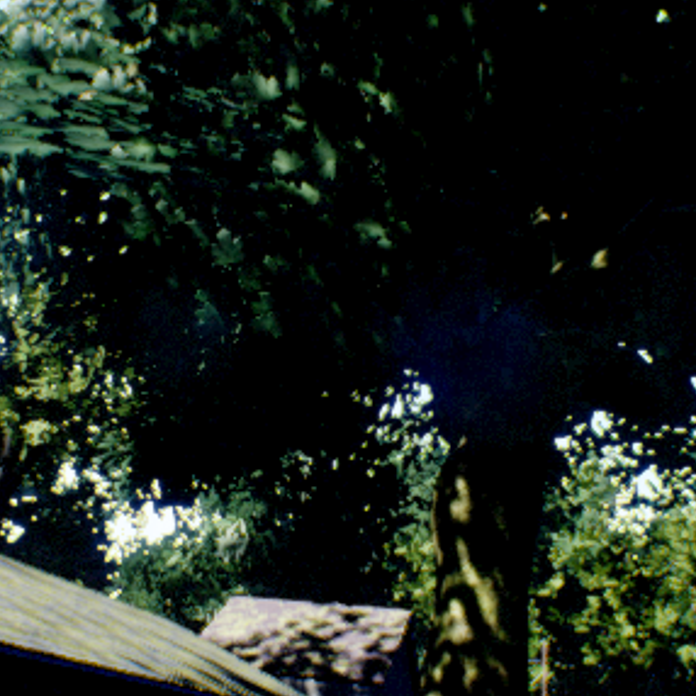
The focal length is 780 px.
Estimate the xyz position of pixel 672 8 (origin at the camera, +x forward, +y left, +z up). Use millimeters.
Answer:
(11127, -4519, 4742)

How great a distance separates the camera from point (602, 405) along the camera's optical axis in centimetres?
1480

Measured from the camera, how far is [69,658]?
9.64m

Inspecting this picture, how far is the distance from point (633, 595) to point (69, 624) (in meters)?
42.1

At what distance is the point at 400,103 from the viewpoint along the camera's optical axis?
22.7 ft

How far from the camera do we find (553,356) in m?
12.9

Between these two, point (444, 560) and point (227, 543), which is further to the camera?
point (227, 543)

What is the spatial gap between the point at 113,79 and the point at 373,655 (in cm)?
3734

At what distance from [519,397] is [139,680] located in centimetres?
706

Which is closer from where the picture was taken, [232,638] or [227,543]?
[232,638]

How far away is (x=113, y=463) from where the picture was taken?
16.7m

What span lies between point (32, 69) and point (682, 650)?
150ft

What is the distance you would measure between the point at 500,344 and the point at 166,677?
24.2 ft

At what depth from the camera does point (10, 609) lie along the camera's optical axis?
35.5 ft

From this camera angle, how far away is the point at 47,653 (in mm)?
9255

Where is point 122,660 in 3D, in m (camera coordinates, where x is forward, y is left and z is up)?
(11.44, 3.36, -4.66)

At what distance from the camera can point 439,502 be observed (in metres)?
11.4

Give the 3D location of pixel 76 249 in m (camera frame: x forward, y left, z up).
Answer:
(13.77, 4.90, 1.76)

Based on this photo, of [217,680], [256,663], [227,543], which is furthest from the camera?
[227,543]

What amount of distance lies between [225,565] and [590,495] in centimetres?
3703

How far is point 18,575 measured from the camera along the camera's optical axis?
50.1ft

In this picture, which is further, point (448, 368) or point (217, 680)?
point (217, 680)

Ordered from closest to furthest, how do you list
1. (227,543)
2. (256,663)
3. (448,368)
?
(448,368), (256,663), (227,543)
